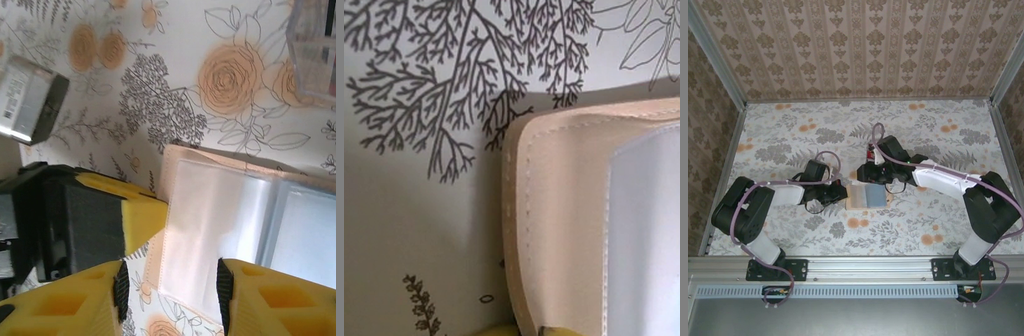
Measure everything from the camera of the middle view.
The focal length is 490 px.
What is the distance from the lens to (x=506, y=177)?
0.083 m

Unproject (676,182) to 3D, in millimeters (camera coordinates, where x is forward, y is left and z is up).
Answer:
(122, -42, -4)

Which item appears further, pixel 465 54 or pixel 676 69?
pixel 676 69

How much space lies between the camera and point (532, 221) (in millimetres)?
89

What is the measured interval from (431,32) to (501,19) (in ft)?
0.043

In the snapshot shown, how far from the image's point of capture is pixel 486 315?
0.089 meters

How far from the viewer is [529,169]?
8.6 cm

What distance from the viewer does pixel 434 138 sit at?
0.073m

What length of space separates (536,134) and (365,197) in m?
0.031

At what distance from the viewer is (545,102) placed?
87mm

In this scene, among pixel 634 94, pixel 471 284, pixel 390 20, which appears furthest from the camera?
pixel 634 94

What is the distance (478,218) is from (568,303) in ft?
0.105

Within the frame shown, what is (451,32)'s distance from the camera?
7.1 centimetres

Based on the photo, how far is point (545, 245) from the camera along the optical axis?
9.2cm

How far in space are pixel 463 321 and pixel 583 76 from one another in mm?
50

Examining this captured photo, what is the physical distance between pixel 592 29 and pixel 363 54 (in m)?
0.046

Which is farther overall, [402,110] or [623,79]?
[623,79]

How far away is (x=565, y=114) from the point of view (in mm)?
86

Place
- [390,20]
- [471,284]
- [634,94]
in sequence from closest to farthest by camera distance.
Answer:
1. [390,20]
2. [471,284]
3. [634,94]

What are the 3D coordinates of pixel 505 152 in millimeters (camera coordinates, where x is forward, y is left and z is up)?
(82, 1, 3)

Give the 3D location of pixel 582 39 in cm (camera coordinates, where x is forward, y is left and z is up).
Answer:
(9.0, -1.3, 2.4)

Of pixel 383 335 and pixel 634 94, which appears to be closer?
pixel 383 335

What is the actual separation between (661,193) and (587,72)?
41 mm
